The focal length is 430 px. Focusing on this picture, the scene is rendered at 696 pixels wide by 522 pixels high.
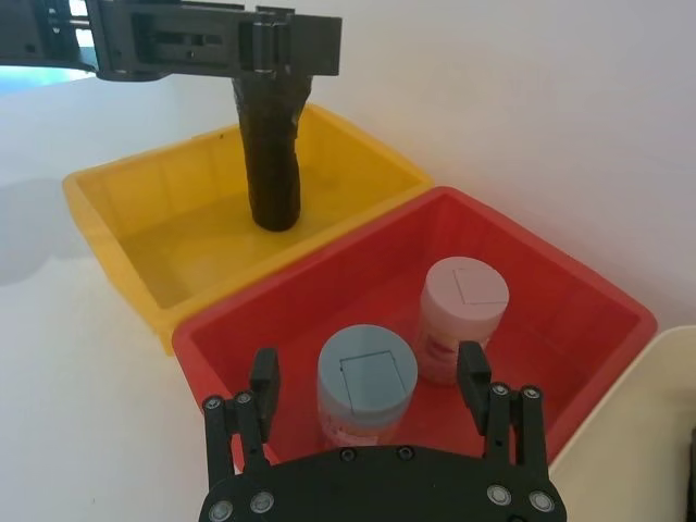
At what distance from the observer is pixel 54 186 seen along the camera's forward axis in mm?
420

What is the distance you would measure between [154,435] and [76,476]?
0.046m

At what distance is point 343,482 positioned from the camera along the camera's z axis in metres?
0.104

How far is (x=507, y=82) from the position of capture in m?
0.325

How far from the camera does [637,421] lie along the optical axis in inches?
11.02

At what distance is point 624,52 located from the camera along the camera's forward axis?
0.858ft

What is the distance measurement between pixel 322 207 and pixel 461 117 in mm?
150

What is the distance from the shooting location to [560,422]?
20.4cm

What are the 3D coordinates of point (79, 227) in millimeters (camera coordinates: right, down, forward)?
(-188, -23, 294)

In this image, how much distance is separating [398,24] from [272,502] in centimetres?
38.3

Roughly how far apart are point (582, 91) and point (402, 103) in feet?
0.541

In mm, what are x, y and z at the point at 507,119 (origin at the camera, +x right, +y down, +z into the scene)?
(125, -113, 339)

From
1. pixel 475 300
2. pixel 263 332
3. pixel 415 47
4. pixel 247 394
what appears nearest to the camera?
pixel 247 394

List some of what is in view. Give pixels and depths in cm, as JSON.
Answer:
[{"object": "blue-lidded jar", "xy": [369, 381], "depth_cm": 20.2}, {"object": "roll", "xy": [273, 152], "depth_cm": 33.1}]

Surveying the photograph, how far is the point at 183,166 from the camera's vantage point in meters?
0.377

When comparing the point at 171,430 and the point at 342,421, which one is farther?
the point at 171,430

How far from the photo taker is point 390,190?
1.248 feet

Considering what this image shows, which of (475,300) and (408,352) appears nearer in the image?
(408,352)
